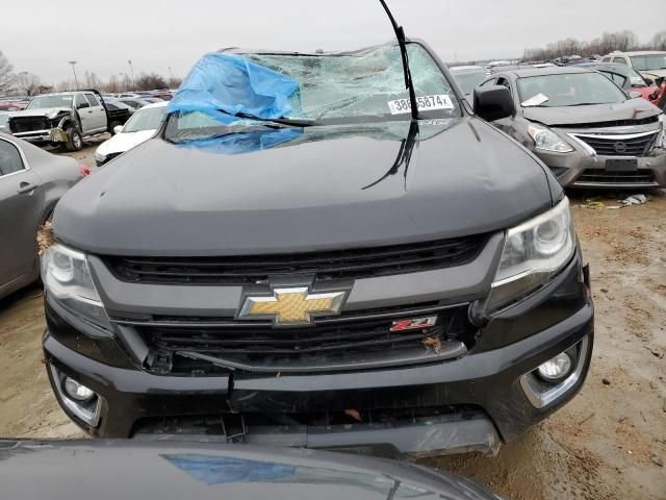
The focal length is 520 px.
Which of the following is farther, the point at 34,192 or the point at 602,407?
the point at 34,192

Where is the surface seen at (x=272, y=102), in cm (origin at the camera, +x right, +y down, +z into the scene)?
(-32, -79, 277)

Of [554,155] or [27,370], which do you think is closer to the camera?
[27,370]

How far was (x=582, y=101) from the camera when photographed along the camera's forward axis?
687 cm

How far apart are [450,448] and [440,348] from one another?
30cm

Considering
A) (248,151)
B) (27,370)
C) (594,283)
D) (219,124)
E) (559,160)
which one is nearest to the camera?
(248,151)

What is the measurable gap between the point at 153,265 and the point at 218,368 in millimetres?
366

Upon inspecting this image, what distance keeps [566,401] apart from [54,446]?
150 cm

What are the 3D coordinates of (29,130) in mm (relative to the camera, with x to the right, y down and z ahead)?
(-9447, -3711, 16188)

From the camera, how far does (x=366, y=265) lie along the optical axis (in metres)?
1.49

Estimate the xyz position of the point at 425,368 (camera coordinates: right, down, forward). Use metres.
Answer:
(0.27, 0.34, 1.51)

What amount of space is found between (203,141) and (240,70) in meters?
0.84

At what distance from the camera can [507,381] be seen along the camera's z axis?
1542 mm

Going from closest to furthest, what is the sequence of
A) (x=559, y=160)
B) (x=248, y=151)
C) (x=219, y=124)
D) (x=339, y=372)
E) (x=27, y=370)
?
(x=339, y=372) → (x=248, y=151) → (x=219, y=124) → (x=27, y=370) → (x=559, y=160)

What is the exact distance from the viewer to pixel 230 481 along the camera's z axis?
987 mm

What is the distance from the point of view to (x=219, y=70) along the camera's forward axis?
3.05 m

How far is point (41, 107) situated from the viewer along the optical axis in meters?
17.1

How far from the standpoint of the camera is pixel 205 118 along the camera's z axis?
268 cm

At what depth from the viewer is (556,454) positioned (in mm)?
2203

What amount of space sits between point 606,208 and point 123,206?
5.80 meters

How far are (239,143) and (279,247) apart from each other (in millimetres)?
989

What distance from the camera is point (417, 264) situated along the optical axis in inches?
59.4

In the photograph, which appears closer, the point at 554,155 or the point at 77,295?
the point at 77,295
